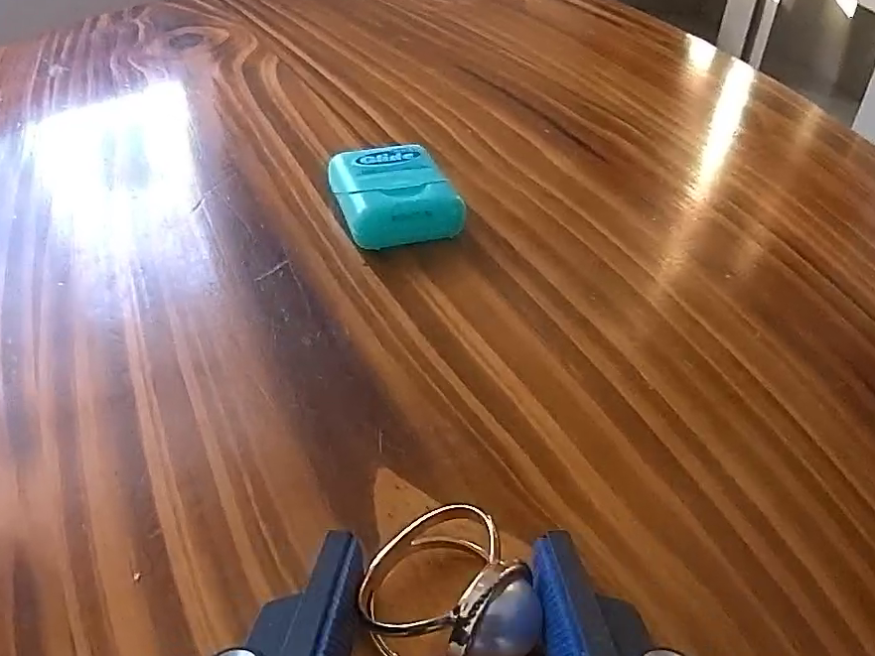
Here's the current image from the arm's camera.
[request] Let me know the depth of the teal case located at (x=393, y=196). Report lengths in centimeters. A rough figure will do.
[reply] About 20 centimeters from the camera.
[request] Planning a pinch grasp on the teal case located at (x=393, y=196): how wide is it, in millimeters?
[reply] 39 millimeters wide.
